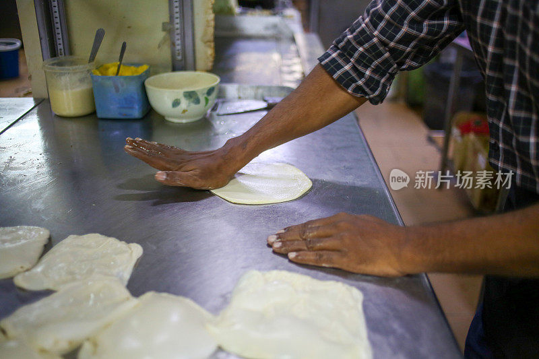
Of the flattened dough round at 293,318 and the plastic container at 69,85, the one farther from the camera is the plastic container.
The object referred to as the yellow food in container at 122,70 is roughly 0.4ft long.
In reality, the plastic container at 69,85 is 0.4ft wide.
